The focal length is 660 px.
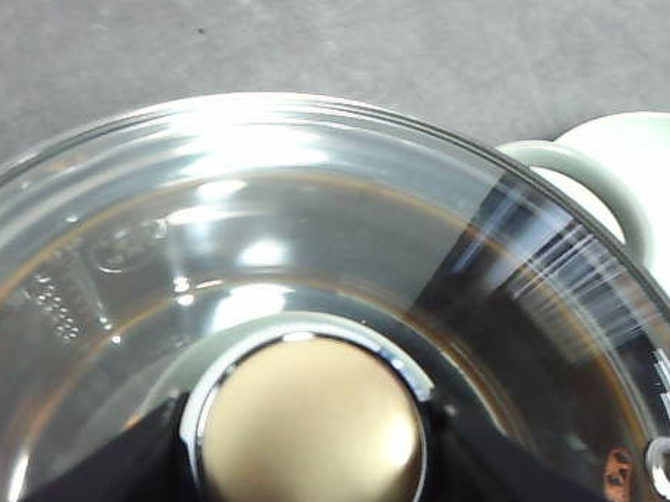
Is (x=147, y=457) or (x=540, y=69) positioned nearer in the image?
(x=147, y=457)

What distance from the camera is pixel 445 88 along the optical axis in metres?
0.415

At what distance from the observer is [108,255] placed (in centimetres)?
20.0

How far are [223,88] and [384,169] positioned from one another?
20.7 centimetres

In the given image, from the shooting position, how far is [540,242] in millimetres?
209

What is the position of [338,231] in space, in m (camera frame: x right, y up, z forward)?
(0.001, 0.006, 0.213)

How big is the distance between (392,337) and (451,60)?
26.3cm

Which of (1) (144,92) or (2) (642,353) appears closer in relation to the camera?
(2) (642,353)

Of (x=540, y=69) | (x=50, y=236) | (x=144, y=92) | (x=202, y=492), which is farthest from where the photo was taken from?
(x=540, y=69)

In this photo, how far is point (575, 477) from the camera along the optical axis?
0.643 feet

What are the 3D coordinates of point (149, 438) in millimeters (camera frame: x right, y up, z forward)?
(-30, -31, 106)

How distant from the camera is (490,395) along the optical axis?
211 mm

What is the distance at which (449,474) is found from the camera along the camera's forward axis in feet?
0.373

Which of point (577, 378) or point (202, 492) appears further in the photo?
point (577, 378)

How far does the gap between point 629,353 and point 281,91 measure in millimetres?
262

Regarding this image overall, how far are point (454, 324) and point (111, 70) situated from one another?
272 mm

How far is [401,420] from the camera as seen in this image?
105 mm

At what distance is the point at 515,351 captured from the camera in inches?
8.26

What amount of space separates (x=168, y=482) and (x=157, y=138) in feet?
0.394

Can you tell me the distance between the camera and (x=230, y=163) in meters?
0.207

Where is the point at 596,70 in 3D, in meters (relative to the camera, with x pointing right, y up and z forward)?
(0.166, 0.114, 0.438)

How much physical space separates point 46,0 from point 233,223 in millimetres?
281

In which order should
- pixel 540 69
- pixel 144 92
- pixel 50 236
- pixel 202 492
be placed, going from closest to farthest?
pixel 202 492 → pixel 50 236 → pixel 144 92 → pixel 540 69
